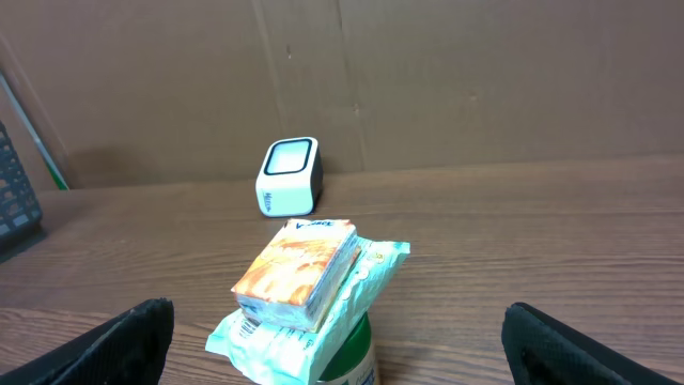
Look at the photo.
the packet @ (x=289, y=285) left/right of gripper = left
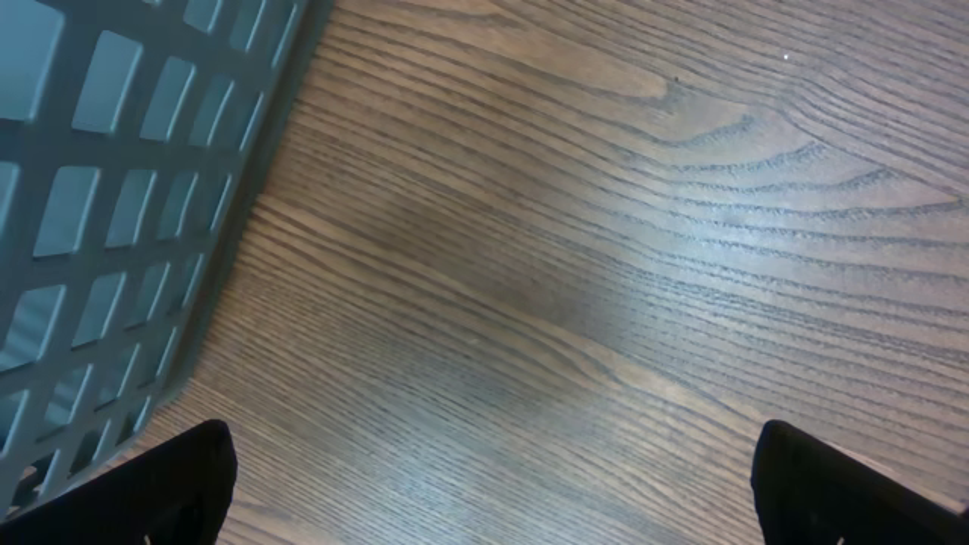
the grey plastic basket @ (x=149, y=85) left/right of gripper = left
